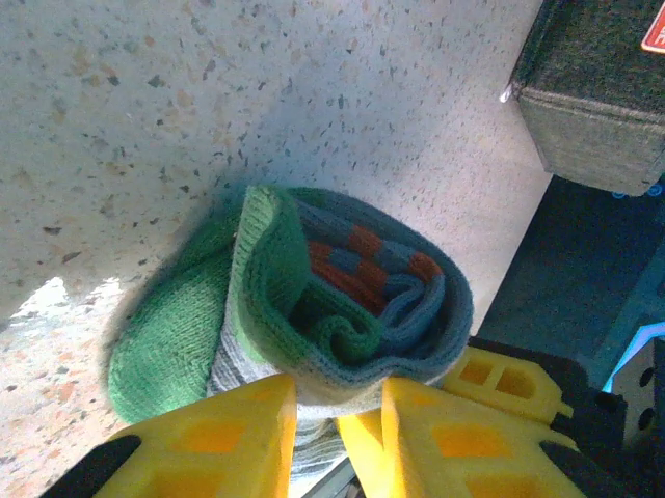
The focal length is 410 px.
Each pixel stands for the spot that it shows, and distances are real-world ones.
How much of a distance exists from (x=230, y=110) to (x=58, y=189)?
0.04m

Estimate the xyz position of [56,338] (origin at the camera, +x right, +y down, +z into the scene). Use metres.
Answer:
(-0.064, 0.021, 0.092)

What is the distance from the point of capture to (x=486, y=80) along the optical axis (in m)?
0.23

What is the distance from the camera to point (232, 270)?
0.10 metres

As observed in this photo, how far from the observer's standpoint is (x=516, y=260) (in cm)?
70.0

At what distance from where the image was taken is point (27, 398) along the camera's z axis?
0.09 metres

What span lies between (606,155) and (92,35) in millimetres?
365

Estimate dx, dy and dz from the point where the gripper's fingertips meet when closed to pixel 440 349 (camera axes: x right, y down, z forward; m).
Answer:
(0.025, -0.010, 0.005)

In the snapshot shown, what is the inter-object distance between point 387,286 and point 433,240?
6.93 inches

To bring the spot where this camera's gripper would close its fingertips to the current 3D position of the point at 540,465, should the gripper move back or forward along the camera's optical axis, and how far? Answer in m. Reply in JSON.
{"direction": "back", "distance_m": 0.037}

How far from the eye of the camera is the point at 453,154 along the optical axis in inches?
9.57

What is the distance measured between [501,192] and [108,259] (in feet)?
1.20

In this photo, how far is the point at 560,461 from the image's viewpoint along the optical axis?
0.187ft

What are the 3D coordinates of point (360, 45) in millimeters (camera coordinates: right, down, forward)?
(9, -67, 133)

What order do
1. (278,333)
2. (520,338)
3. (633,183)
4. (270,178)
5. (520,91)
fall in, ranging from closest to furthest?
(278,333), (270,178), (520,91), (633,183), (520,338)

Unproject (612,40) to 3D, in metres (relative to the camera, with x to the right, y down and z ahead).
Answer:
(0.164, -0.122, 0.235)

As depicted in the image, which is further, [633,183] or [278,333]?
[633,183]

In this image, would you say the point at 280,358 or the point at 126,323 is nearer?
the point at 280,358

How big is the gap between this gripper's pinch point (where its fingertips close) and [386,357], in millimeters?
14

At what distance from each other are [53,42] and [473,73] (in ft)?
0.66

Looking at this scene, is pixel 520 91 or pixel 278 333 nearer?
pixel 278 333

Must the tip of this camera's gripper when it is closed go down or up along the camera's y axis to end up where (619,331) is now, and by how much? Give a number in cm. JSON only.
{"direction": "down", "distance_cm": 9.4}

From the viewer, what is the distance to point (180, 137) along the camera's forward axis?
0.10 meters

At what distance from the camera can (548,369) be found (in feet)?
0.39

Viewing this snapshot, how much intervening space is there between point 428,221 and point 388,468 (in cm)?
19.3

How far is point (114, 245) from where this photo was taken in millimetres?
94

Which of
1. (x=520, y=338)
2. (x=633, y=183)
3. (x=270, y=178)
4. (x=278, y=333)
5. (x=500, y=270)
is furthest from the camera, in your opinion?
(x=520, y=338)
